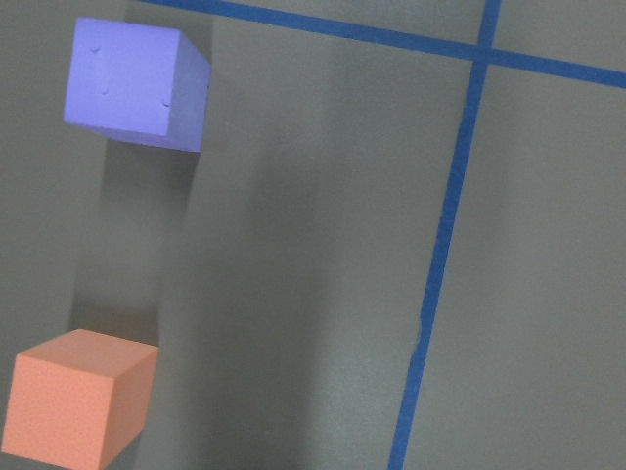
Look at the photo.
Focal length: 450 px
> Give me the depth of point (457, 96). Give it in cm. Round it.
30
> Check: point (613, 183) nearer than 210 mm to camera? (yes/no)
no
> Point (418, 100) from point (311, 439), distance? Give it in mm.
244
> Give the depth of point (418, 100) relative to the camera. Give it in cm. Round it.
30
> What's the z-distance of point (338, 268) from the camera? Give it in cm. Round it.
31
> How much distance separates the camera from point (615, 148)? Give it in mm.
298
